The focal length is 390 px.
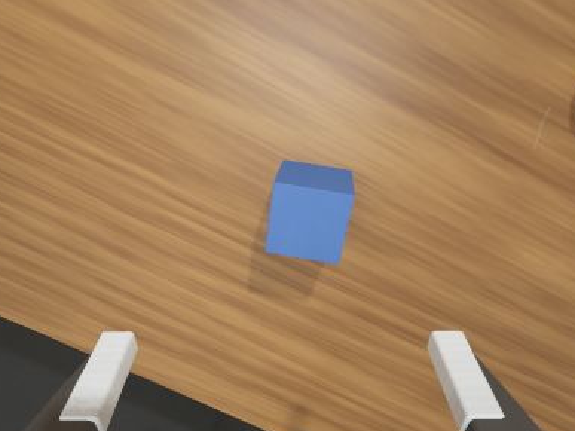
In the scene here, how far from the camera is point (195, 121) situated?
20.1 centimetres

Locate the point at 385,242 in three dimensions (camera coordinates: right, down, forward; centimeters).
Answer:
(5.4, 1.5, 21.7)

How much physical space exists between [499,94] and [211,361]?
0.232 m

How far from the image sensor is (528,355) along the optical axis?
238 millimetres

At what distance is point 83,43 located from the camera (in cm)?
19.2

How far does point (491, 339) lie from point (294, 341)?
0.392ft

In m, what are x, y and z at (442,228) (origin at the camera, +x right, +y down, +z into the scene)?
(0.082, 0.007, 0.210)

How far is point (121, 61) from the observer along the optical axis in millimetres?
193

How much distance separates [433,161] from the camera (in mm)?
196

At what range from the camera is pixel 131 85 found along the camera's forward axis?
198 millimetres

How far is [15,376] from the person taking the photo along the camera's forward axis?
55.4cm

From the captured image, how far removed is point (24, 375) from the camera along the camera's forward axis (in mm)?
561

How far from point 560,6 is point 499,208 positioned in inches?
3.54

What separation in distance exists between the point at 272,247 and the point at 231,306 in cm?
8.1
